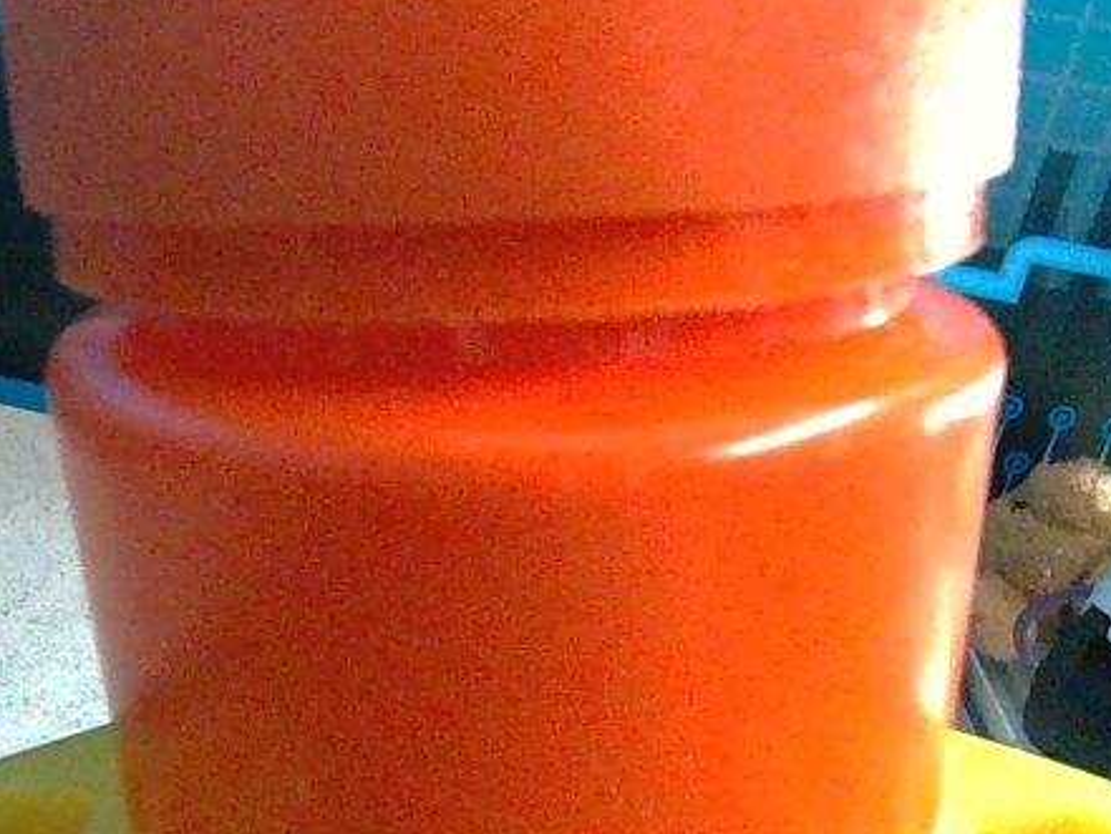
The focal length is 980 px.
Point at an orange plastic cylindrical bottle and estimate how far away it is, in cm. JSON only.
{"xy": [507, 154], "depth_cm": 4.2}
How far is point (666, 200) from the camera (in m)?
0.04
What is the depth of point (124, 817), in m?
0.07
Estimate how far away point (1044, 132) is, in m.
0.60
